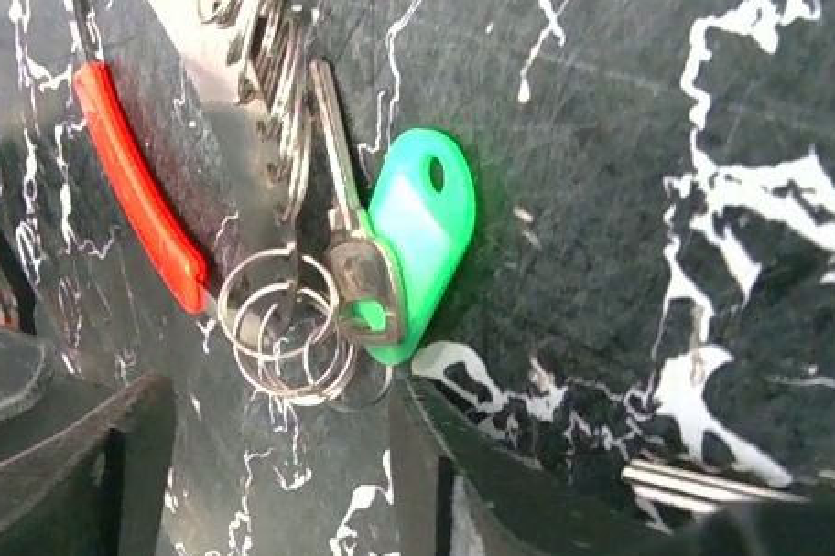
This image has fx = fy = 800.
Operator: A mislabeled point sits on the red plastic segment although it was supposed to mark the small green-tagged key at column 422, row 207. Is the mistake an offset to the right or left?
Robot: left
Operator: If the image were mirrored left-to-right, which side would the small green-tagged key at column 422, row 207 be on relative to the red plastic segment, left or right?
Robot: left
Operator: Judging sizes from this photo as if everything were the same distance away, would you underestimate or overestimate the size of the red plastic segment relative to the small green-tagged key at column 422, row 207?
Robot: underestimate
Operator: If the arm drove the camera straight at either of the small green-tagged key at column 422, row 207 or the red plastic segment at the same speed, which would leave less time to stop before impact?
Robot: the small green-tagged key
